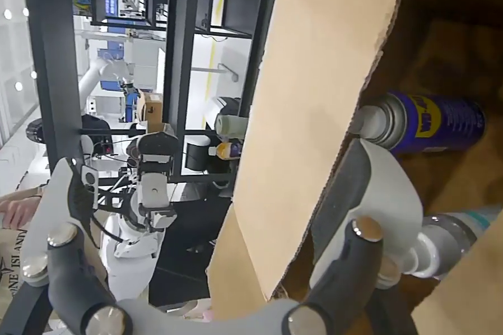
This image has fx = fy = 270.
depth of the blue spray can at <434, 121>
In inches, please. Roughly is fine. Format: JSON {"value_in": 7}
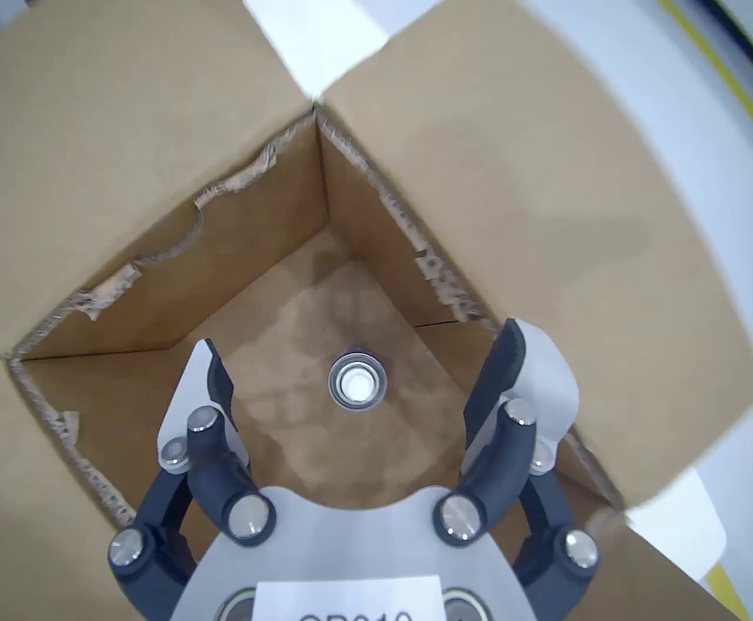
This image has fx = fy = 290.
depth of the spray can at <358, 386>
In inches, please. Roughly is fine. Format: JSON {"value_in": 8}
